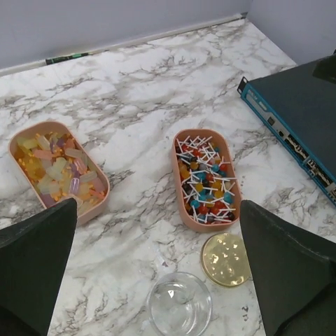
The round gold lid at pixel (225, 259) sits 428 millimetres from the camera.
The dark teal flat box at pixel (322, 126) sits 569 millimetres from the camera.
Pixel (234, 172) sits 480 millimetres from the camera.
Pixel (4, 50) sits 568 millimetres from the camera.
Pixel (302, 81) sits 636 millimetres from the camera.
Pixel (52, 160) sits 458 millimetres from the camera.
